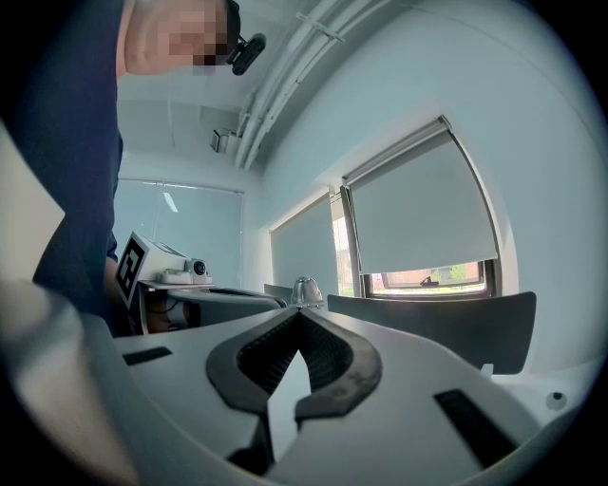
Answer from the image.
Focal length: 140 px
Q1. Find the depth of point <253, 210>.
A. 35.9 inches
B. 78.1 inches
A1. B

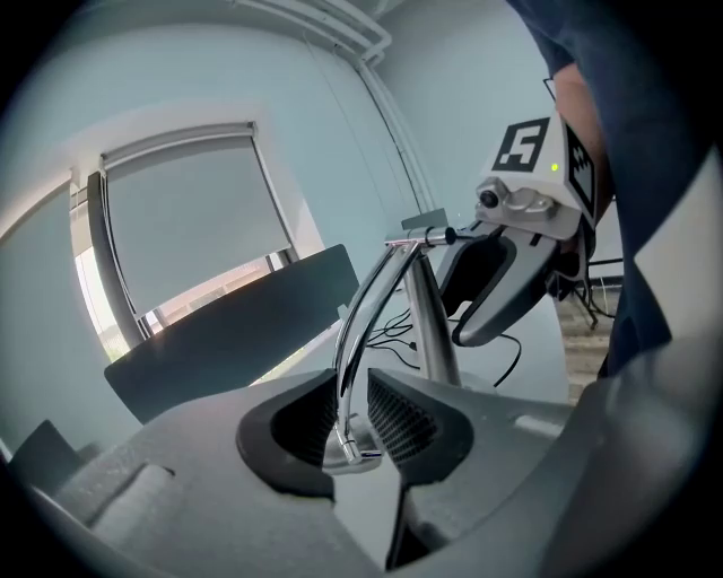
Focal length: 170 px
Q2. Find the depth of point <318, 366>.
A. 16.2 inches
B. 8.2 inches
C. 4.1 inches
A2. A

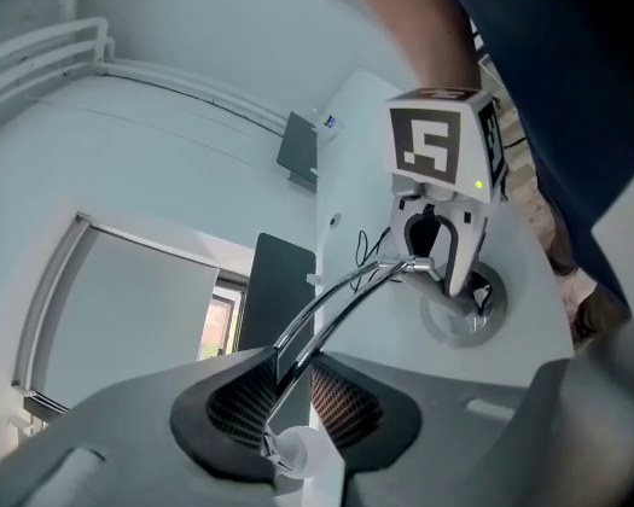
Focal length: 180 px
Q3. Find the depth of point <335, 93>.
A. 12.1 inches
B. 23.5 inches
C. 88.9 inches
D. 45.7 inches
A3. D

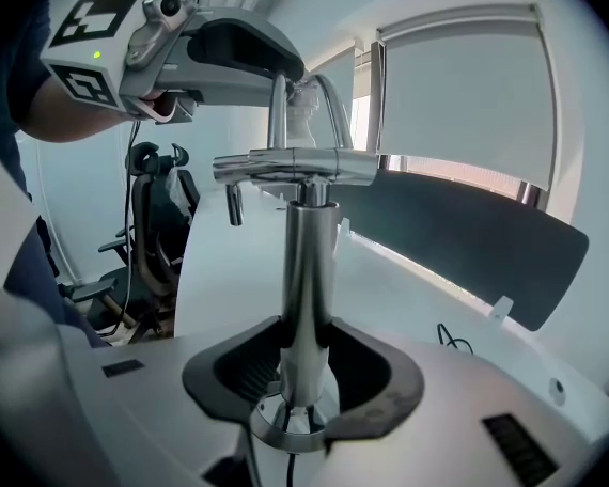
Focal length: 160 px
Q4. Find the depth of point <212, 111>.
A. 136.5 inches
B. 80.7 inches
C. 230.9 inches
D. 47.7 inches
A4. D

